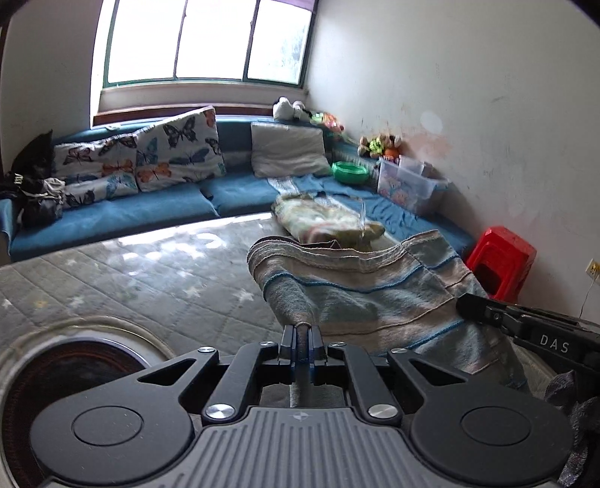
Q1. What's the camera's distance to point (278, 33), in m?
A1. 2.15 metres.

Q2. 0.02 metres — is point (149, 467) closer than that to the camera? Return a boolean.
A2. False

Q3. closest to cam between point (274, 130) and point (491, 210)?
A3. Point (491, 210).

Q4. Out of point (369, 193) and point (315, 56), which one is the farther away?
A4. Point (315, 56).

Q5. What distance is point (114, 127) from the camera at, in m?
A5. 1.35 metres.

Q6. distance from point (149, 467) to point (315, 56), in m?
A6. 3.23 metres.

Q7. What's the distance between point (278, 33) and point (491, 210), in m?
A7. 2.60 metres.

